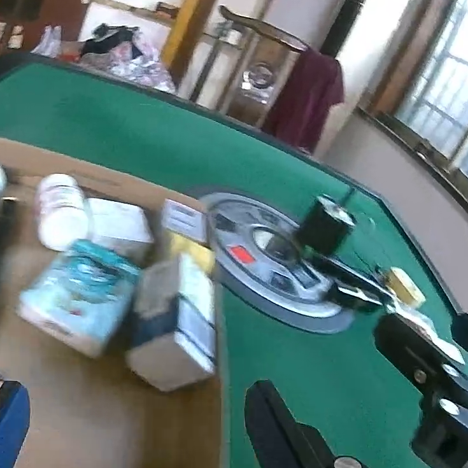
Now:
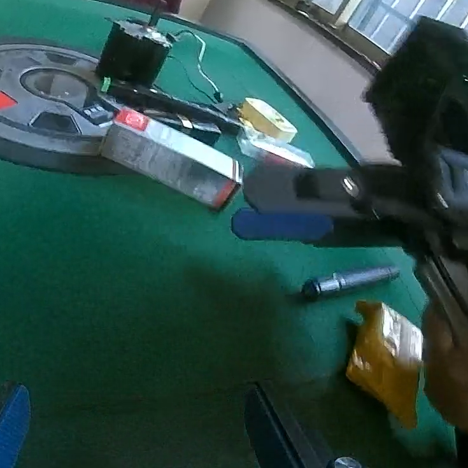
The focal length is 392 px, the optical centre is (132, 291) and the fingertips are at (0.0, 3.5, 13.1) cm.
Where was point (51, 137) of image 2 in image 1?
[282, 296]
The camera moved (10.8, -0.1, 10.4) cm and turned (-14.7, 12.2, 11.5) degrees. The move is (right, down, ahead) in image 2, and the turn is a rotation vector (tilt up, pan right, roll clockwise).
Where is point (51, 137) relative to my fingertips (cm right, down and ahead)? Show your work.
Same point in image 1: (282, 296)
Lens distortion: too large to triangulate
Depth by eye: about 24.2 cm
Right of the camera: about -5.4 cm
Down from the camera: about -10.2 cm
From the fingertips = (right, down, depth) - fingertips = (-5.4, -10.2, 24.2) - (0.0, 3.5, 13.1) = (-5.4, -13.7, 11.1) cm
If I closed now, would that point be between the fingertips? no
